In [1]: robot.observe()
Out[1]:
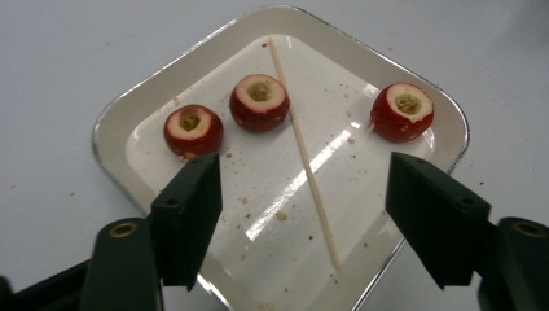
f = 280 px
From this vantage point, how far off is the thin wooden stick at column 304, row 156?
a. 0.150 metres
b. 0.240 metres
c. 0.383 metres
a. 0.150 metres
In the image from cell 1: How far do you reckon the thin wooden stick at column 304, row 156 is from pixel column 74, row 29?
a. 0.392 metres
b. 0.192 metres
b. 0.192 metres
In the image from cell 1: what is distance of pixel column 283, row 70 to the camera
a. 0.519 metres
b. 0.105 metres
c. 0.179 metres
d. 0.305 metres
c. 0.179 metres
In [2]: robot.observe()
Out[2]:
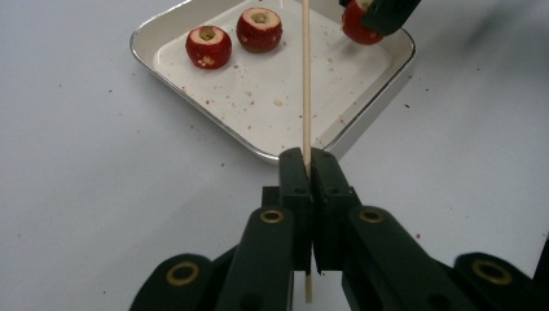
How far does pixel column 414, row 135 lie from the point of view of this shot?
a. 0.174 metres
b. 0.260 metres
a. 0.174 metres
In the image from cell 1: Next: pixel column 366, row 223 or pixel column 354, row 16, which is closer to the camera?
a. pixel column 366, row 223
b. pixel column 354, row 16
a. pixel column 366, row 223
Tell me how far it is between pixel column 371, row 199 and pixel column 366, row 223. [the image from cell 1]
0.012 metres.
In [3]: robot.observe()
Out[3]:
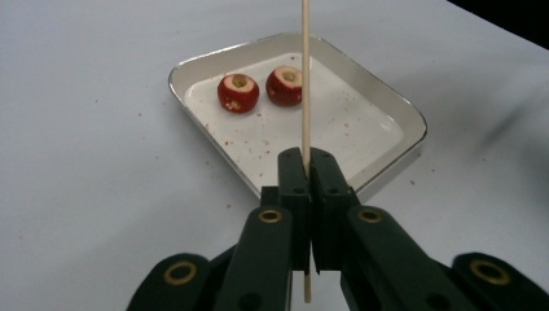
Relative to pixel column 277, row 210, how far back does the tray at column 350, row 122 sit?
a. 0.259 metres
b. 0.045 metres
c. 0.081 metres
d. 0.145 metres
d. 0.145 metres
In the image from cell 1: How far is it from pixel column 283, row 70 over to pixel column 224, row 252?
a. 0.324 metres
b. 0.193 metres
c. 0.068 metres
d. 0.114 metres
d. 0.114 metres
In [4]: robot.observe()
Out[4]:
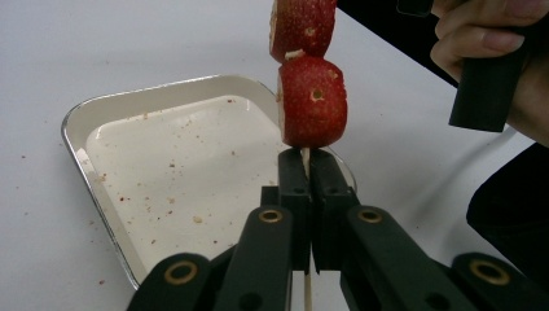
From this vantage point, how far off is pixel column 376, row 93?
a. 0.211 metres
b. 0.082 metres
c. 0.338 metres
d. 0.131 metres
c. 0.338 metres
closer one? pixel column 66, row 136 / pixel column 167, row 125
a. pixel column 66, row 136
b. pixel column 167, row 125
a. pixel column 66, row 136
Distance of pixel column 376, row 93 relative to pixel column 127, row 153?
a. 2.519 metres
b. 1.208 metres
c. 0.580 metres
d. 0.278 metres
d. 0.278 metres
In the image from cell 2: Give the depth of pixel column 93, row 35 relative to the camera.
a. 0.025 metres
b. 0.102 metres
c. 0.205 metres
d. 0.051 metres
c. 0.205 metres
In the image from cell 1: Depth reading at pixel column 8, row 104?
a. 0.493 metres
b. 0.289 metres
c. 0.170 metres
c. 0.170 metres
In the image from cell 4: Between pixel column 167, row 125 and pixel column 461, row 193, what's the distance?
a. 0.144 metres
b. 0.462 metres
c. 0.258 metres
c. 0.258 metres
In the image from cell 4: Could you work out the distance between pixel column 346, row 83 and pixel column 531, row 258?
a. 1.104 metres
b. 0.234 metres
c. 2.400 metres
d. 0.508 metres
b. 0.234 metres
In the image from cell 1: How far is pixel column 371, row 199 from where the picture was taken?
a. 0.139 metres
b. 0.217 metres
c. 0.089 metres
a. 0.139 metres
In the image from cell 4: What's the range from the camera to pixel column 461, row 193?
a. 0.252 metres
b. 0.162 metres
a. 0.252 metres
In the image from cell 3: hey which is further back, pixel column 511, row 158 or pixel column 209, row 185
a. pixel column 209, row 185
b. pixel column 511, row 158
b. pixel column 511, row 158
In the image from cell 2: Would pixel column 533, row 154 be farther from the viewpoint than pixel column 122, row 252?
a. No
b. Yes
b. Yes
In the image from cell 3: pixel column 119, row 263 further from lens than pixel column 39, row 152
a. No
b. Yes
a. No
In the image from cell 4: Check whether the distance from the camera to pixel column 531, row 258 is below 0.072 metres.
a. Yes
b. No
b. No
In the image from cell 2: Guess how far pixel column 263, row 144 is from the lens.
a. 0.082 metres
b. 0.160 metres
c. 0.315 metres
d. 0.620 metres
b. 0.160 metres
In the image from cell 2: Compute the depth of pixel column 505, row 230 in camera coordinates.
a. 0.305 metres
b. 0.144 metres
b. 0.144 metres
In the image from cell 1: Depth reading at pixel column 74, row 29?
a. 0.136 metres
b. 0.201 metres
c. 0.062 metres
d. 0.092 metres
b. 0.201 metres
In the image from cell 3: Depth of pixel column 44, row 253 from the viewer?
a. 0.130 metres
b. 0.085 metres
a. 0.130 metres
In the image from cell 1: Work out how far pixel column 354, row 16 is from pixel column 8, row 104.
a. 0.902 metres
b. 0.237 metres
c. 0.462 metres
b. 0.237 metres
